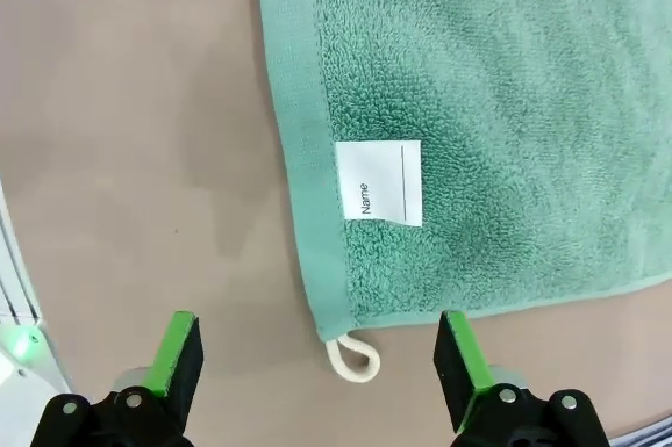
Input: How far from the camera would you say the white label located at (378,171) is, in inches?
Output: Roughly 6.1 in
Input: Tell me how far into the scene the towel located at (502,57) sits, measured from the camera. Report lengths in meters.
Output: Roughly 0.138 m
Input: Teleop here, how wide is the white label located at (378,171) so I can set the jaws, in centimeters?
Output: Roughly 3.1 cm
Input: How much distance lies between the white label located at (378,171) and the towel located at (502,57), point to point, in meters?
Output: Roughly 0.066 m
